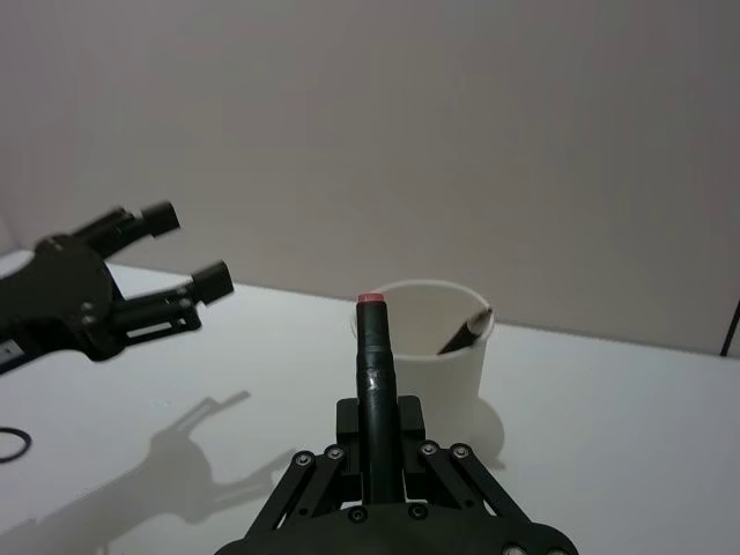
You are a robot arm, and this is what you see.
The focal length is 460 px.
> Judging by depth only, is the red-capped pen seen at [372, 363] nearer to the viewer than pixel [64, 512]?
Yes.
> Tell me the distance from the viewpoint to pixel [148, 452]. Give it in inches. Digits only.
13.9
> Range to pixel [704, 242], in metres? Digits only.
0.344
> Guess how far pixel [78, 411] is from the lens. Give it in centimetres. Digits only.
40.1
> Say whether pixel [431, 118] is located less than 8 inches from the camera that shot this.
No.
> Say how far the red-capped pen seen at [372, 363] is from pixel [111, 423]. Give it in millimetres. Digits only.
323
